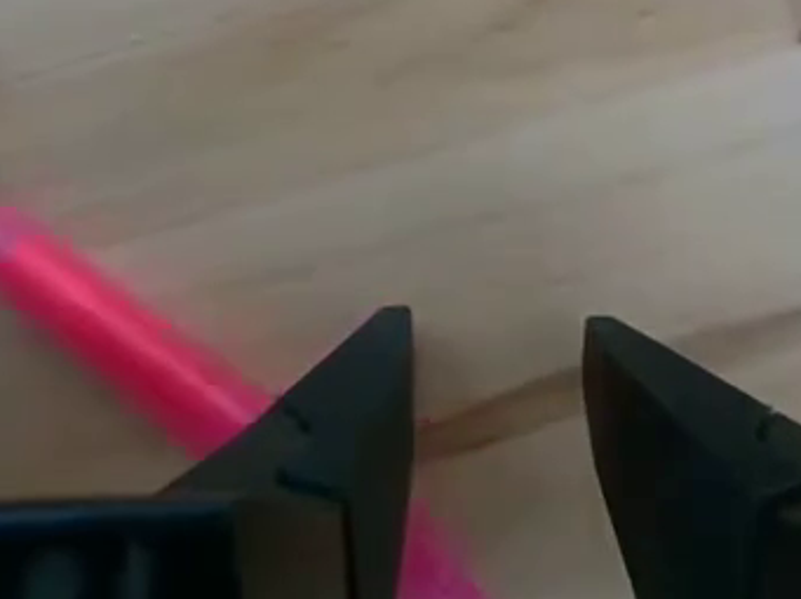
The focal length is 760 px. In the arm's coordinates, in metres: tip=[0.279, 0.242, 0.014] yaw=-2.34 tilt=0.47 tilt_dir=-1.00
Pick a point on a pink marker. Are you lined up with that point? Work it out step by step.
Pink marker: pixel (125, 341)
Going straight down, the gripper lands at: (506, 346)
Gap right in the picture ~ -0.052 m
Gap up in the picture ~ 0.001 m
Picture right, in the arm's axes = (cos(yaw), sin(yaw)) = (cos(-2.34), sin(-2.34)) = (-0.696, -0.718)
Picture up, in the arm's axes = (-sin(yaw), cos(yaw)) = (0.718, -0.696)
Move = gap right * picture right + gap up * picture up = -0.052 * (-0.696, -0.718) + 0.001 * (0.718, -0.696) = (0.037, 0.037) m
Target = tip + move = (0.279, 0.242) + (0.037, 0.037) = (0.316, 0.279) m
Length of the move = sqrt(0.037**2 + 0.037**2) = 0.052 m
Lined up (within 0.02 m)? 0.052 >= 0.02, so no
